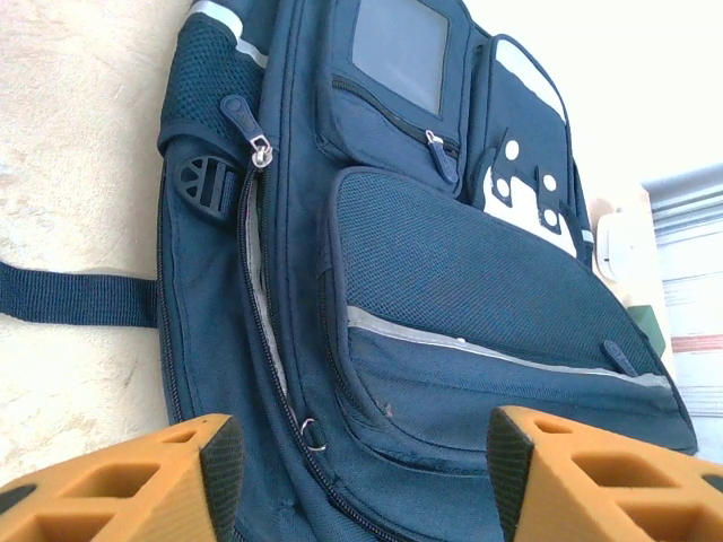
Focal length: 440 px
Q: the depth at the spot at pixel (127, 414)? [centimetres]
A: It's roughly 20.5 cm from the lens.
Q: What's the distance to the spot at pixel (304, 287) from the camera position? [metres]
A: Looks like 0.201 m.
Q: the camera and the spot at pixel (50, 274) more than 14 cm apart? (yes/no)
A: yes
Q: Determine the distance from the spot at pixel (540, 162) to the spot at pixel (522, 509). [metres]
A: About 0.340 m apart.
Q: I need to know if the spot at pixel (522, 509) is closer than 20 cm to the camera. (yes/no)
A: yes
